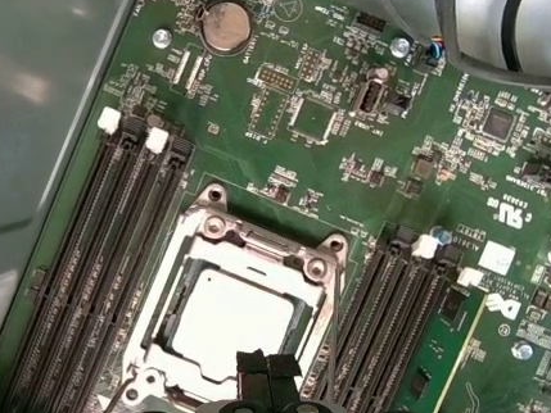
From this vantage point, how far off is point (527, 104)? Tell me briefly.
The camera is 222 mm from point (527, 104).

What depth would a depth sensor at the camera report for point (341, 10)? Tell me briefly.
Roughly 213 mm from the viewpoint.

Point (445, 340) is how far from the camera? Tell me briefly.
The camera is 215 mm from point (445, 340).

